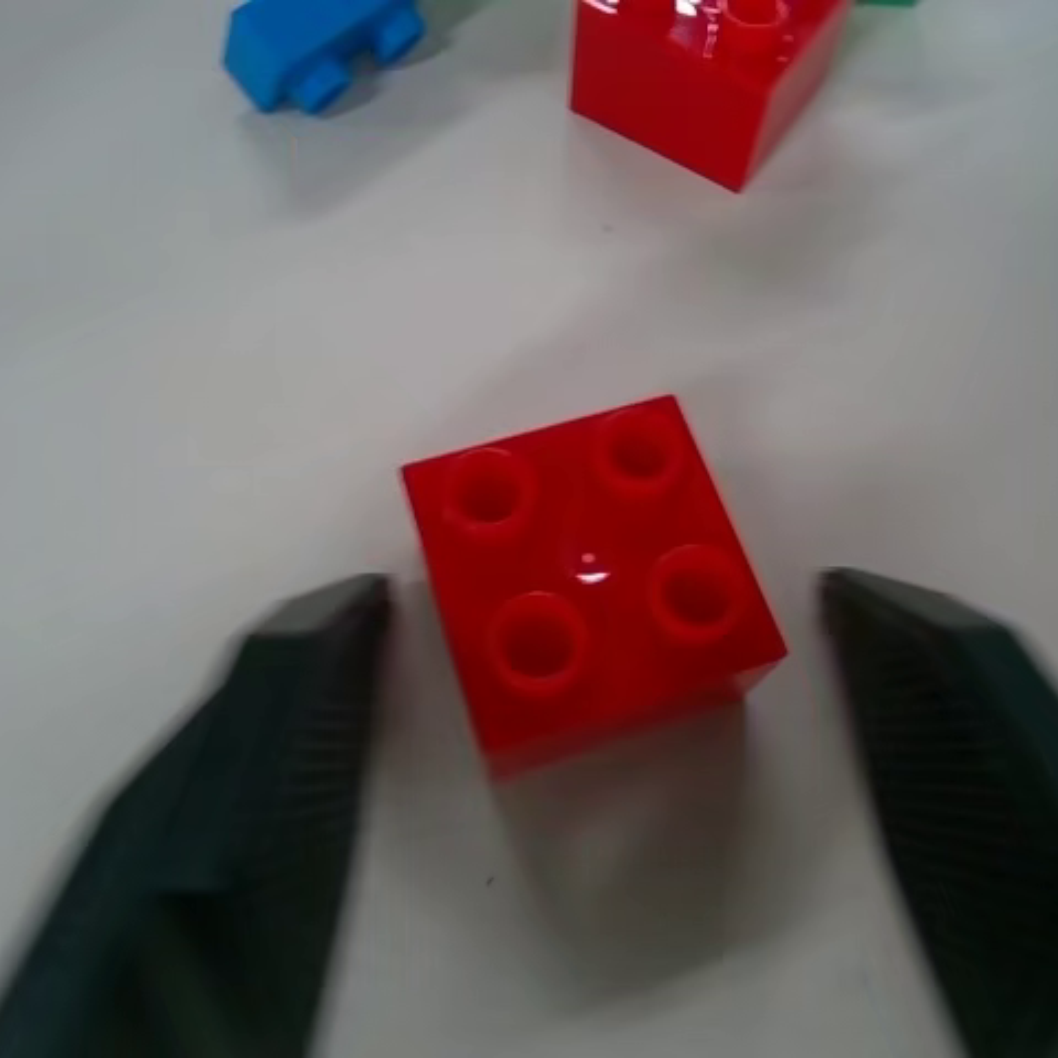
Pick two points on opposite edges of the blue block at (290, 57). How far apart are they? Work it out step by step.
Physical span ≈ 2.7 cm
Endpoints: (225, 57), (402, 57)
Span in pixels = 402 - 225 = 177 px
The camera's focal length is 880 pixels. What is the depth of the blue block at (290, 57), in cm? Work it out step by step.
Depth = focal length * physical span / span in pixels = 880 * 2.7 / 177 = 13.4 cm
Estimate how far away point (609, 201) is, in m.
0.134
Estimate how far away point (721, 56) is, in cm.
12.1
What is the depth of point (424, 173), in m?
0.136
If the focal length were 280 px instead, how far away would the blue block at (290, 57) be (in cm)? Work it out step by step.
Depth = focal length * physical span / span in pixels = 280 * 2.7 / 177 = 4.3 cm
